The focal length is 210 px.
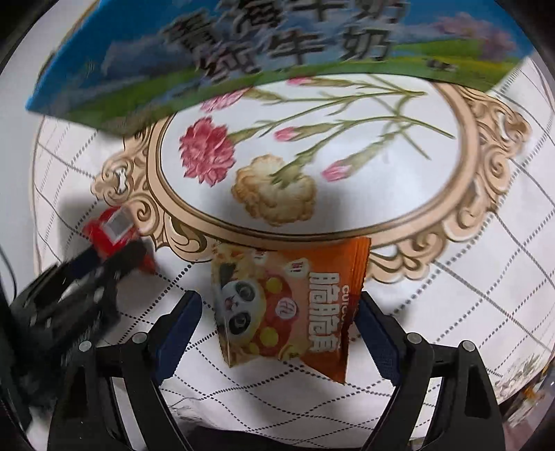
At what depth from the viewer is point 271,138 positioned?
0.122 m

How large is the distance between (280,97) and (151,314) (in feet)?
0.626

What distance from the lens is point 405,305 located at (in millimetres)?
117

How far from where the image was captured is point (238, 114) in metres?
0.125

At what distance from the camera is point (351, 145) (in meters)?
0.111

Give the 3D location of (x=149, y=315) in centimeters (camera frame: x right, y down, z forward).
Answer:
(-10.7, 6.9, 15.0)

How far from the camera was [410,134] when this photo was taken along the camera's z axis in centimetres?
10.1

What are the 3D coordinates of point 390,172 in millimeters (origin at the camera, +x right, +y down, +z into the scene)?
(67, -36, 109)

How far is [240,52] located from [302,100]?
0.050m

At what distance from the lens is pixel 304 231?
125mm

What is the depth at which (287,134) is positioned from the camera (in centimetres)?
12.0

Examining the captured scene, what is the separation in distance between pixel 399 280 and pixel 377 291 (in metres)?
0.016

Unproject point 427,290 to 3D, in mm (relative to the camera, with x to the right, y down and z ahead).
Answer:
(101, 37, 113)

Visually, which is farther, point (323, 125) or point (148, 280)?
point (148, 280)

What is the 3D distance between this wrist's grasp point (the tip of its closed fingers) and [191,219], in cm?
7.6

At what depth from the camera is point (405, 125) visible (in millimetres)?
101

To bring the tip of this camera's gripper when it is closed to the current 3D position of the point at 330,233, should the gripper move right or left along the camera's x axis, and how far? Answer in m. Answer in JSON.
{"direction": "right", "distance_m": 0.030}

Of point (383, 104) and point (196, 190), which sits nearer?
point (383, 104)

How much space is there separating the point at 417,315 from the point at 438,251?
0.149 ft

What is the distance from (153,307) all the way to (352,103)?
20.8cm

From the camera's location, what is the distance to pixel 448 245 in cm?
10.7

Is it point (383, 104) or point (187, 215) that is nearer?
point (383, 104)

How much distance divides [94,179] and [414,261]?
26.2 centimetres

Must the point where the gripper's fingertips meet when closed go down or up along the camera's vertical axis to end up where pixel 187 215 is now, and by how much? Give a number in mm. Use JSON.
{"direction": "up", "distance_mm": 49}

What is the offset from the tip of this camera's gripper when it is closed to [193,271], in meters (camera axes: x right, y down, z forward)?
(-0.059, -0.010, 0.014)
